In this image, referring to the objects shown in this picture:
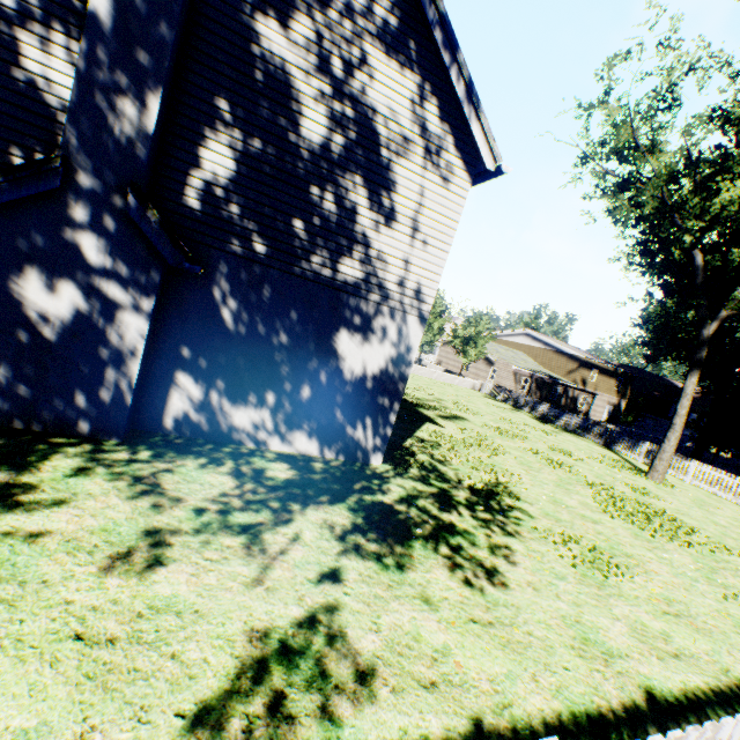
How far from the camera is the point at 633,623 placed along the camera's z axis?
17.9ft

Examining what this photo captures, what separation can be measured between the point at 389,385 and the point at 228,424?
3.44 meters

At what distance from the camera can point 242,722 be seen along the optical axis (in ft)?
8.92

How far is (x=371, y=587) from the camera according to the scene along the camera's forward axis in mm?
4523

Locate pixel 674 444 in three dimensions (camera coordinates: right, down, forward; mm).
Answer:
(14101, 3452, 17125)

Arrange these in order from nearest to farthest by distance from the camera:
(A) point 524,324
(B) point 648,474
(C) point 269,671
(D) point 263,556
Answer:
(C) point 269,671 < (D) point 263,556 < (B) point 648,474 < (A) point 524,324

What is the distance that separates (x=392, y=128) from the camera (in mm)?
7102

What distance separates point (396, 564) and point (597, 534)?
237 inches

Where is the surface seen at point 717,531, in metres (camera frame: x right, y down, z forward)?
(11.28, 5.23, 12.01)

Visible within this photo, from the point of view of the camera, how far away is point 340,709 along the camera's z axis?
3.02 metres

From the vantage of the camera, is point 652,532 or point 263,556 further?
point 652,532

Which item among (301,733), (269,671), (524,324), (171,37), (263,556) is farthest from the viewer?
(524,324)

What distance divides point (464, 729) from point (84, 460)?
5.62 m

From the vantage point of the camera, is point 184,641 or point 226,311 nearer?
point 184,641

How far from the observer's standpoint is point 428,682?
3494 millimetres

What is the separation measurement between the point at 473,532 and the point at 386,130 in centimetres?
772

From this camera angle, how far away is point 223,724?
2670 millimetres

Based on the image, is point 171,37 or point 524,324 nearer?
point 171,37

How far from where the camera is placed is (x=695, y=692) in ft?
14.6

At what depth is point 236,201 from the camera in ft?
21.2

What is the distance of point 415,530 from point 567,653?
2495mm

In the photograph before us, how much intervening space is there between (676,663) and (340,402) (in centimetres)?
644

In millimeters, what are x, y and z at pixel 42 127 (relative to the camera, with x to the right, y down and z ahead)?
(-4797, -3545, 5414)
